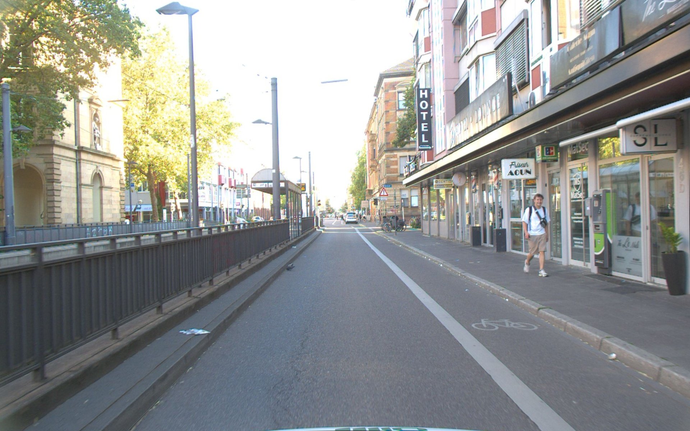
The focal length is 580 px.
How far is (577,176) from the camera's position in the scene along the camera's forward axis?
1385cm

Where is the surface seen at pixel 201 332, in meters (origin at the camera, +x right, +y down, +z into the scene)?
(-1.75, 1.34, 6.79)

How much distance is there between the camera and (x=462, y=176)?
80.5 ft

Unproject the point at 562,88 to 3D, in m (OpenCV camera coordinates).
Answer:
(4.45, -2.47, 12.20)

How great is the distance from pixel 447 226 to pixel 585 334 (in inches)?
880

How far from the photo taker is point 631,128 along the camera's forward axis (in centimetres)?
920

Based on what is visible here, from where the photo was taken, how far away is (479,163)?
22.7 m

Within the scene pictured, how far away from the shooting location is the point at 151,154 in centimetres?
5238

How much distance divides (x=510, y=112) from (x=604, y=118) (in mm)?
3693

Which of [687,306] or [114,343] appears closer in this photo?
[114,343]

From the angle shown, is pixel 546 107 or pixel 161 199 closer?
pixel 546 107

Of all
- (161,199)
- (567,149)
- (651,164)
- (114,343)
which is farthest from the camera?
(161,199)

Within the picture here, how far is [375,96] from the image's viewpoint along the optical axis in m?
79.5

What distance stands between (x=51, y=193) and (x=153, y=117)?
19.4m

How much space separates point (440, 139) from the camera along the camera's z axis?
91.3 ft

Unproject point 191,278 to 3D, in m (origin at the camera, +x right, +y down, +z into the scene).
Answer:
(-2.30, 0.92, 8.41)

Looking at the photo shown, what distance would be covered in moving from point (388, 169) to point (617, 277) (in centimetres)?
5729

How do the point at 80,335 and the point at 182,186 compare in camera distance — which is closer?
the point at 80,335

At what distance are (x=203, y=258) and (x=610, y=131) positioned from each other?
7.37 m

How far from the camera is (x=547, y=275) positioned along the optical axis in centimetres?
1265

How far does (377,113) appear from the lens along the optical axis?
78823 millimetres

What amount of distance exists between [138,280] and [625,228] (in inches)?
375

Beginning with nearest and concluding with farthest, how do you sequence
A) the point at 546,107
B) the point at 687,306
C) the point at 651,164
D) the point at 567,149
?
the point at 687,306
the point at 651,164
the point at 546,107
the point at 567,149
